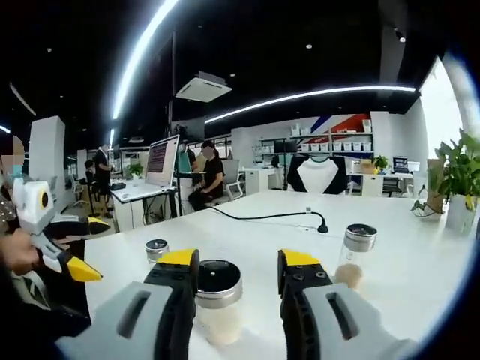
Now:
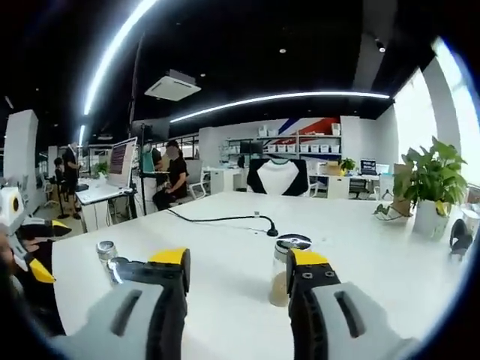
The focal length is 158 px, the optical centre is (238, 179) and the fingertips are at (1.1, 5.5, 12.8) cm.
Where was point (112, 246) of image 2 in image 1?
[166, 245]
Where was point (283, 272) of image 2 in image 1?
[354, 264]
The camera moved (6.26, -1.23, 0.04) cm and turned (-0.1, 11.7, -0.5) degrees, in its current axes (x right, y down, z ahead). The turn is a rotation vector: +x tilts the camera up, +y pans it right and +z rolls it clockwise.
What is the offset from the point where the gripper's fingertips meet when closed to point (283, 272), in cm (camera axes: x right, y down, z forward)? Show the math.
Same point in image 1: (354, 264)
Lens distortion: too large to triangulate
Estimated depth ≈ 19.1 cm
Right of the camera ≈ 6.4 cm
Down from the camera ≈ 13.3 cm
From the fingertips = (right, down, depth) - fingertips = (6.4, 13.3, 19.1) - (1.1, 5.5, 12.8) = (5.3, 7.8, 6.3) cm
Between the fingers? no
